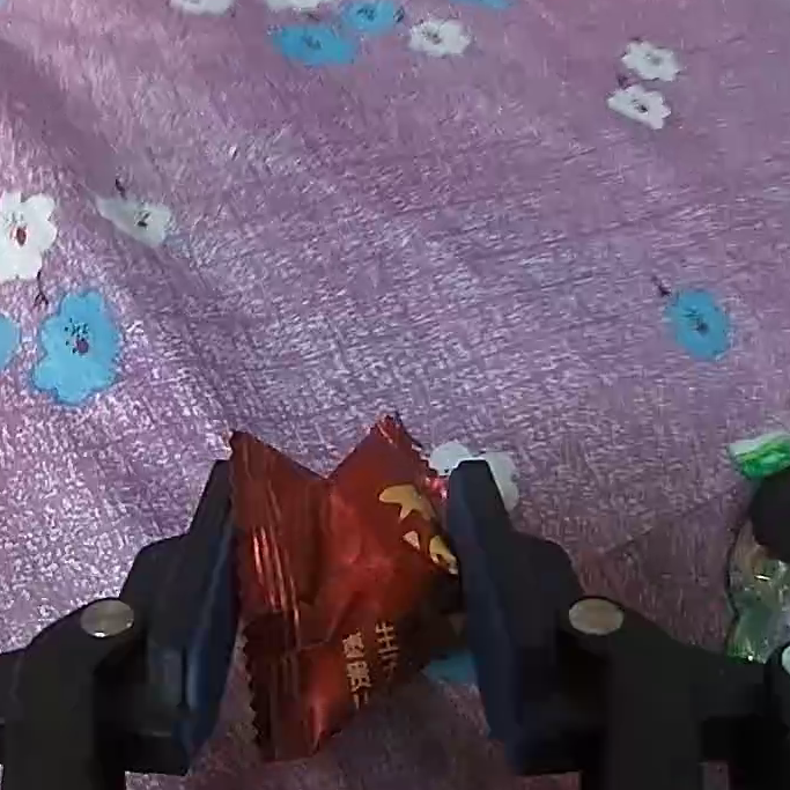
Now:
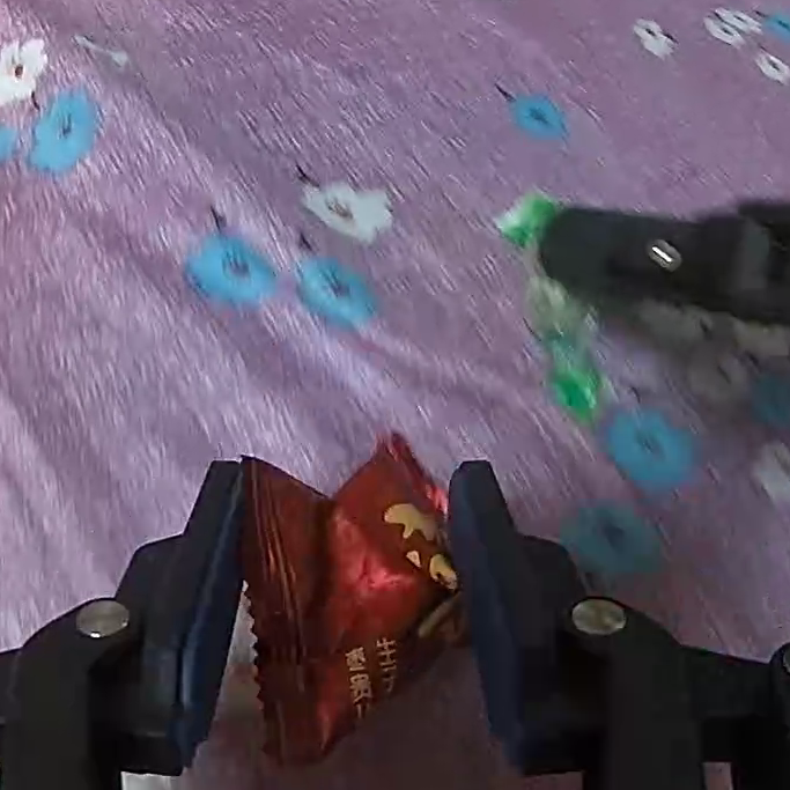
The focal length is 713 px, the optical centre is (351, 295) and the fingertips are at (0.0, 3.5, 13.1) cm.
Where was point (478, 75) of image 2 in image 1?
[630, 259]
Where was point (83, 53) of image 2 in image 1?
[105, 233]
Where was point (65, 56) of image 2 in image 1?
[79, 233]
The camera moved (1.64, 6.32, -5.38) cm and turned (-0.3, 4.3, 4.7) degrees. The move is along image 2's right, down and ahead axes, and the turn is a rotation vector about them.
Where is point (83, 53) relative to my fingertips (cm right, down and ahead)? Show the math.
Same point in image 1: (105, 233)
Lens distortion: too large to triangulate
Depth by eye: about 21.3 cm
Right of the camera: about -8.8 cm
Down from the camera: about -7.9 cm
From the fingertips = (right, down, depth) - fingertips = (-8.8, -7.9, 21.3) - (0.0, 3.5, 13.1) = (-8.8, -11.4, 8.2) cm
Between the fingers? no
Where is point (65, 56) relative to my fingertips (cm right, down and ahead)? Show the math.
Same point in image 1: (79, 233)
Lens distortion: too large to triangulate
Depth by eye: about 21.1 cm
Right of the camera: about -9.4 cm
Down from the camera: about -7.8 cm
From the fingertips = (right, down, depth) - fingertips = (-9.4, -7.8, 21.1) - (0.0, 3.5, 13.1) = (-9.4, -11.3, 8.0) cm
Between the fingers? no
